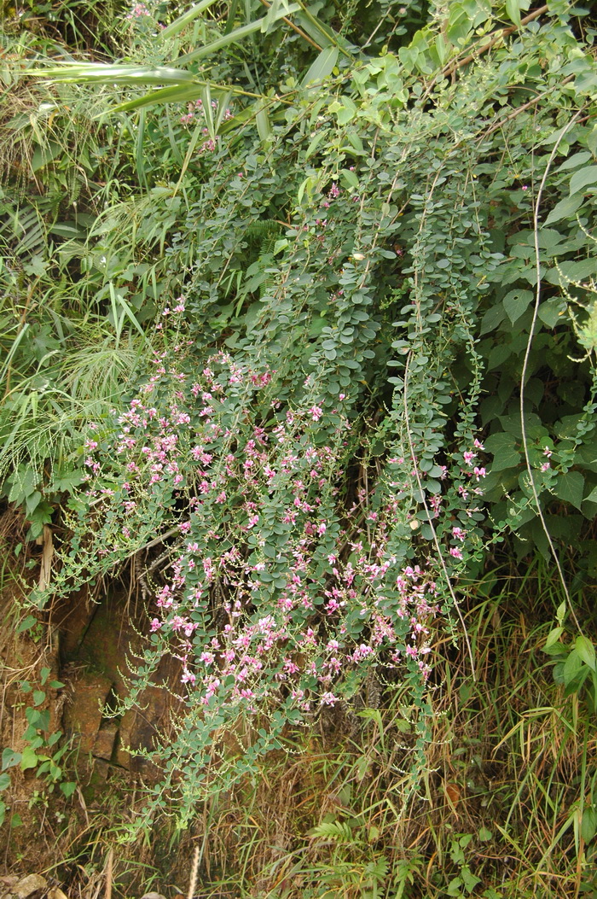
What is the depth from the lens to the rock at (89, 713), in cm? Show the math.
Edges: (101, 675), (80, 750)
True size across the line of sight: about 26.5 cm
Apparent size = sqrt((101 - 80)^2 + (750 - 675)^2) = 78 px
Focal length: about 690 px
Distance = focal length * true size / apparent size = 690 * 26.5 / 78 = 234.4 cm
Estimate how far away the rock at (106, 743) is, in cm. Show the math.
Edges: (111, 721), (100, 758)
True size across the line of sight: about 12.9 cm
Apparent size = sqrt((111 - 100)^2 + (758 - 721)^2) = 39 px
Distance = focal length * true size / apparent size = 690 * 12.9 / 39 = 228.2 cm
